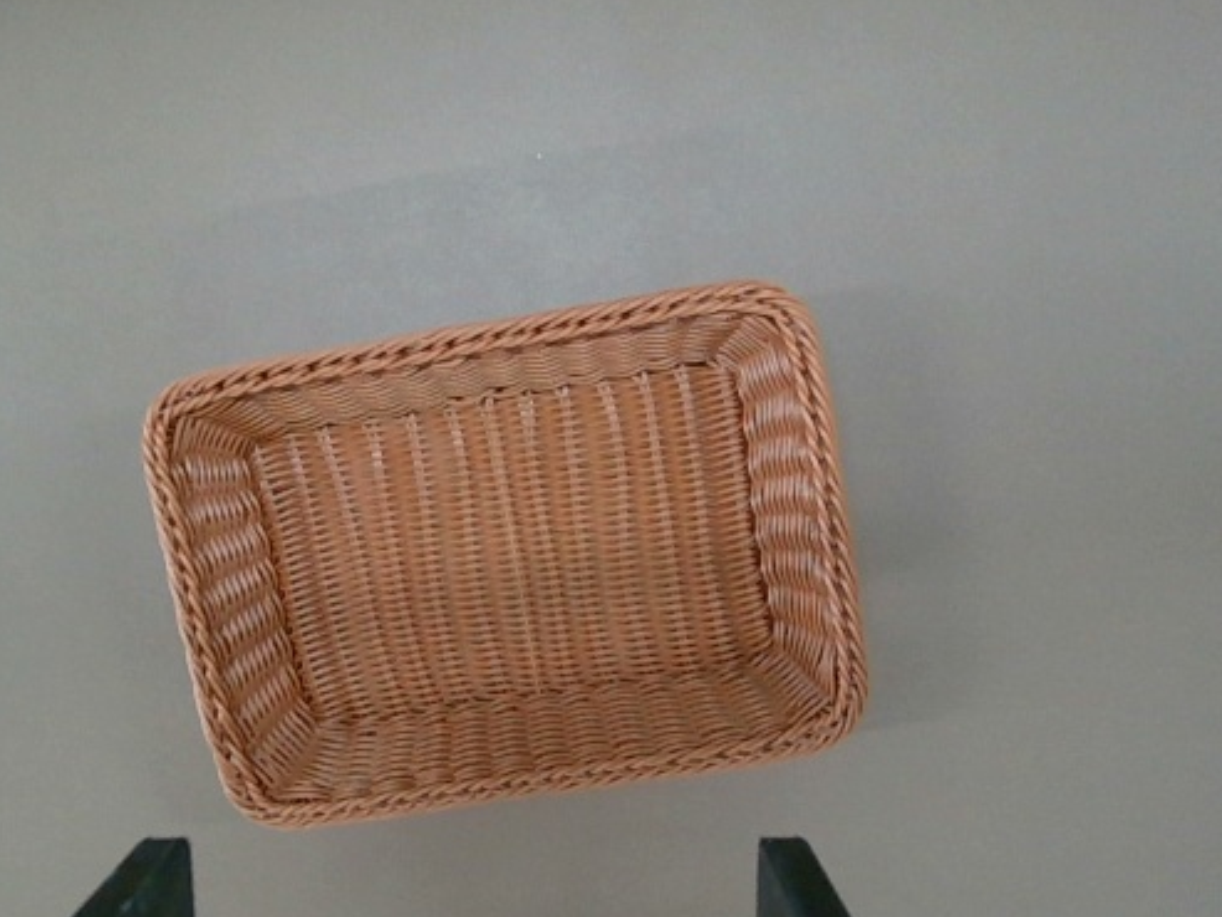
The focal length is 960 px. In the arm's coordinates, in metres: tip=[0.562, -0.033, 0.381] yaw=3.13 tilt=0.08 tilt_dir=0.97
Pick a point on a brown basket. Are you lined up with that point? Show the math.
Brown basket: at (534, 553)
Going straight down, the gripper lands at: (550, 503)
Error right in the image ≈ -0.009 m
Error up in the image ≈ -0.028 m
Image right, in the arm's axes = (cos(yaw), sin(yaw)) = (cos(3.13), sin(3.13)) = (-1.000, 0.012)
Image up, in the arm's axes = (-sin(yaw), cos(yaw)) = (-0.012, -1.000)
Move = error right * image right + error up * image up = -0.009 * (-1.000, 0.012) + (-0.028) * (-0.012, -1.000) = (0.009, 0.028) m
Target = tip + move = (0.562, -0.033) + (0.009, 0.028) = (0.571, -0.005) m
Length of the move = sqrt(0.009^2 + 0.028^2) = 0.029 m
Lined up (within 0.02 m)? 0.029 >= 0.02, so no
